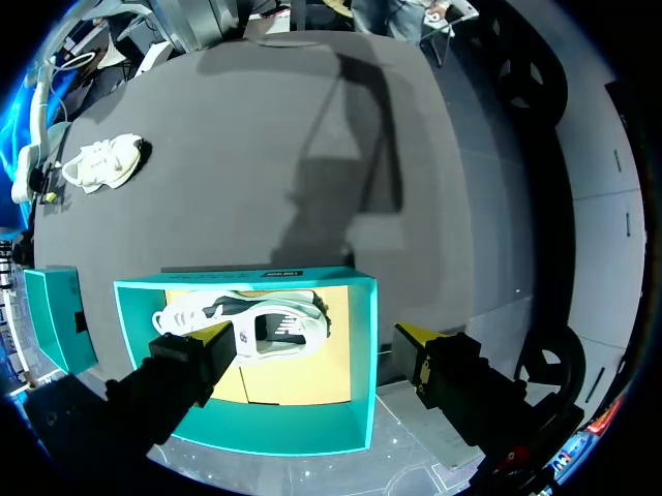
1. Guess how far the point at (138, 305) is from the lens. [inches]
About 10.3 in
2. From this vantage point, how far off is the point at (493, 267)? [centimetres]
About 103.0 cm
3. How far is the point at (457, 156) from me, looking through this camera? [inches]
About 15.5 in
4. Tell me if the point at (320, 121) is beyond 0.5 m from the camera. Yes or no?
No
